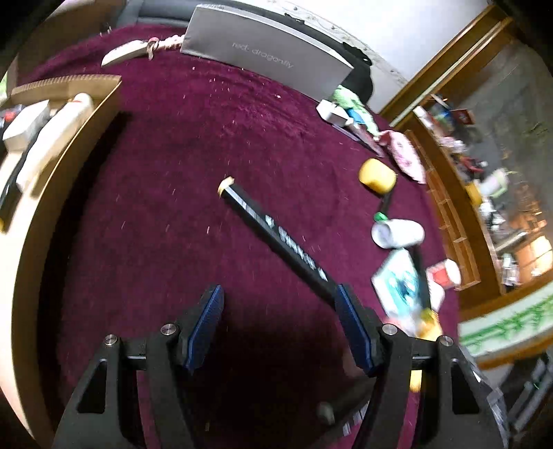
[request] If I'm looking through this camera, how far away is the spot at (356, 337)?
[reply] 7.9 cm
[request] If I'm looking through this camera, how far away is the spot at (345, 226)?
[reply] 20.6 cm
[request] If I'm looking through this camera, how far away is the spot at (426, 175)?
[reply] 83.8 cm
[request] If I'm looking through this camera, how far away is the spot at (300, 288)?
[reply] 15.1 cm
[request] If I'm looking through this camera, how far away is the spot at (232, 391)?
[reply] 9.7 cm
